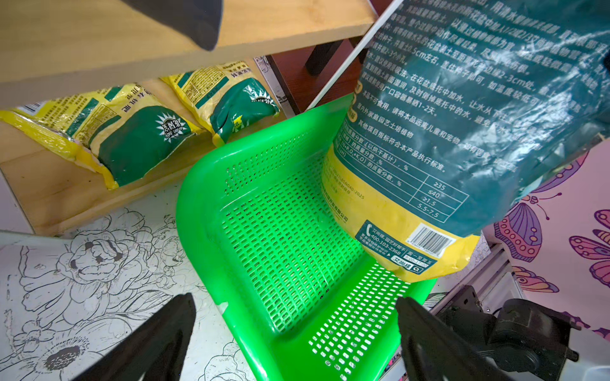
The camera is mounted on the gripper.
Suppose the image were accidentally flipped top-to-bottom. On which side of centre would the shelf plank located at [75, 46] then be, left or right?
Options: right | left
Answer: left
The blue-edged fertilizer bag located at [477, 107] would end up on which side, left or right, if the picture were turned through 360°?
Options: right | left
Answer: right
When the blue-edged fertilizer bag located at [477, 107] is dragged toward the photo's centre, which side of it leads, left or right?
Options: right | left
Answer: left
